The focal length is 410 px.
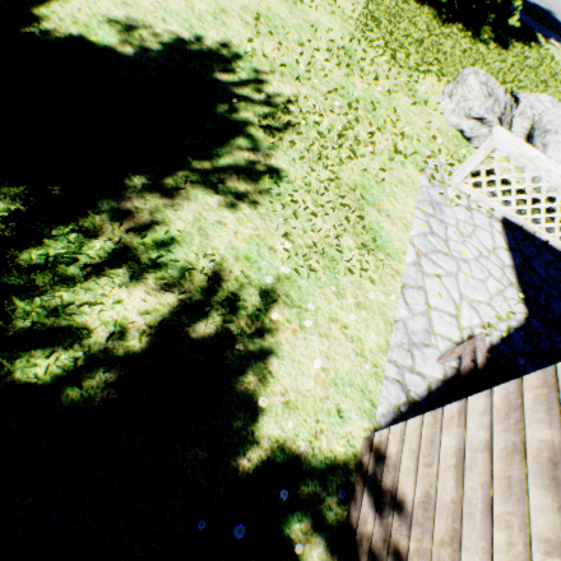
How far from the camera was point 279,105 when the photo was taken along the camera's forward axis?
5700mm

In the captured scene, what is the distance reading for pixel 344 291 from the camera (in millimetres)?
4515

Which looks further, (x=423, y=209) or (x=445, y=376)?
(x=423, y=209)

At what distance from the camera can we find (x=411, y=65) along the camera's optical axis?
7.66 m

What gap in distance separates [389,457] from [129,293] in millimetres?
2532

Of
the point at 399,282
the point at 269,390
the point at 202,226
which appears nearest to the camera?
the point at 269,390

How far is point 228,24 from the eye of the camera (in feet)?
20.4

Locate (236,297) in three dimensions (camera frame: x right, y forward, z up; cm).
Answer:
(-40, 397, -15)

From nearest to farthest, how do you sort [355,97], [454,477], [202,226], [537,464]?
[537,464], [454,477], [202,226], [355,97]

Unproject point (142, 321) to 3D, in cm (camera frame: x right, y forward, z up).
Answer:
(-115, 363, -33)

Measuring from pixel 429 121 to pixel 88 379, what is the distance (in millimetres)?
6549

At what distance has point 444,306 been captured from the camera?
4932mm

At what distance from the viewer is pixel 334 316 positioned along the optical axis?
14.1ft

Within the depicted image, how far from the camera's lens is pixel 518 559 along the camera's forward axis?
1826 mm

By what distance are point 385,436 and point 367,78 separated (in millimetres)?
6145

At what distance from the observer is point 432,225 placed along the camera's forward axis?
18.5ft

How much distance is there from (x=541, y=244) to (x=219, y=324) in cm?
564

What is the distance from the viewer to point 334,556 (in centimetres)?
328

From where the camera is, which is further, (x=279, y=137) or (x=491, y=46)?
(x=491, y=46)

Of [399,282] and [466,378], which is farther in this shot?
[399,282]

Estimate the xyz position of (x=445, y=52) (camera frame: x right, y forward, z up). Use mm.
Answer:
(3861, 8785, 5338)

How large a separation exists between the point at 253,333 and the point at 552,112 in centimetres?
723

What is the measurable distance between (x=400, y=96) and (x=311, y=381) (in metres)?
5.75
